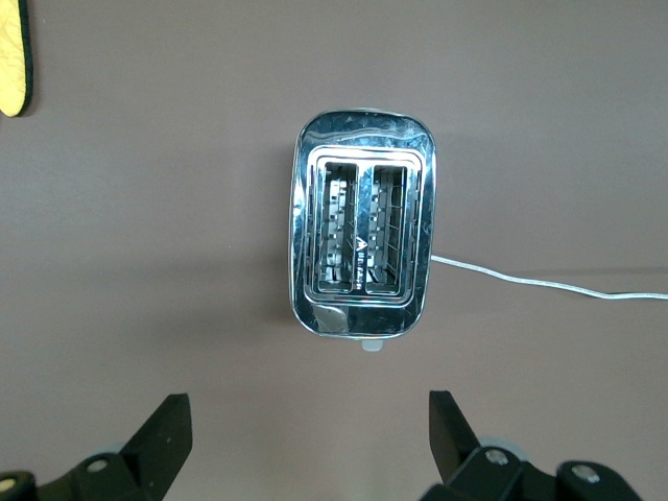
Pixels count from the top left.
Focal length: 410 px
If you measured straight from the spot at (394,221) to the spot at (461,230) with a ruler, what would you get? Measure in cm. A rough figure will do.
roughly 15 cm

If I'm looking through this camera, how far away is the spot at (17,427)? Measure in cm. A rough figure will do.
roughly 64 cm

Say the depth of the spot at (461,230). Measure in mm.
roughly 615 mm

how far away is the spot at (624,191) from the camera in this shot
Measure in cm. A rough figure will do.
roughly 61 cm

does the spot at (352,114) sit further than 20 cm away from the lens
yes

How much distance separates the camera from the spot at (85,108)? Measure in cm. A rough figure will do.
roughly 58 cm

